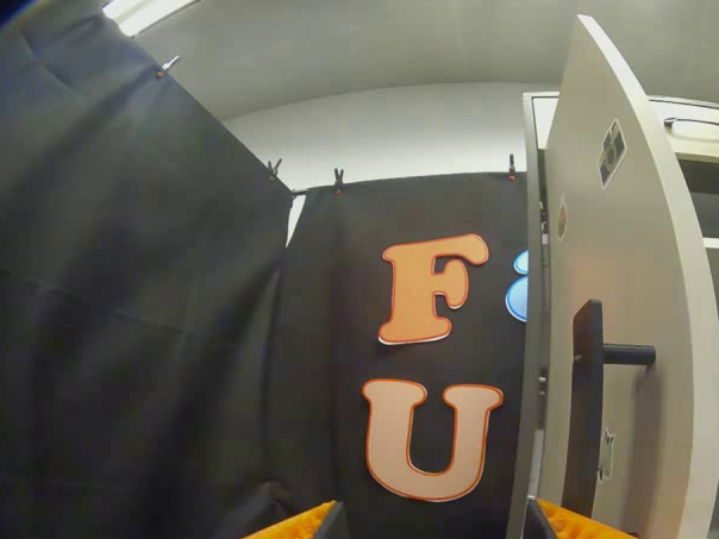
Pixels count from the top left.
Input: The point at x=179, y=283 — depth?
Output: 722 mm
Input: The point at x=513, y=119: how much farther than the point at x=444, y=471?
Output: 899 mm
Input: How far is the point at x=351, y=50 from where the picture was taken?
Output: 1837 mm
